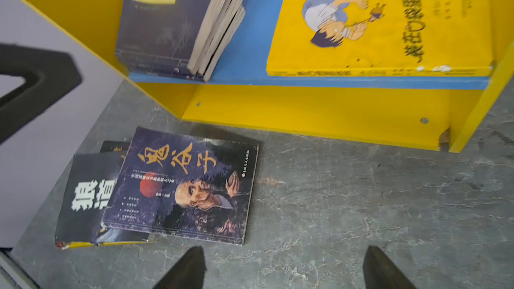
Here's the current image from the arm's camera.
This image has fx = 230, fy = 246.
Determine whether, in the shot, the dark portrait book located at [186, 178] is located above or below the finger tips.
Above.

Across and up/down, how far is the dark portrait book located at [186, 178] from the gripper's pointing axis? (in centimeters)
Left: 15.3cm; down: 15.3cm.

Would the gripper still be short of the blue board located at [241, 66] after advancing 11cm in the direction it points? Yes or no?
Yes.

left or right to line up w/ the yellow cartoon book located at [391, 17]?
Right.

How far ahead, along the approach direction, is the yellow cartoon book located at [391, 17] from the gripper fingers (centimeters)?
Approximately 19.9cm.

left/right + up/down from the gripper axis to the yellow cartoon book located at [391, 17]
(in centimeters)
Right: 11.5cm; up: 7.4cm.

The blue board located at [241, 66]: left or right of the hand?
Left.

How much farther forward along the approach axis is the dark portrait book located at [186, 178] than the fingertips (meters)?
Approximately 0.244m.

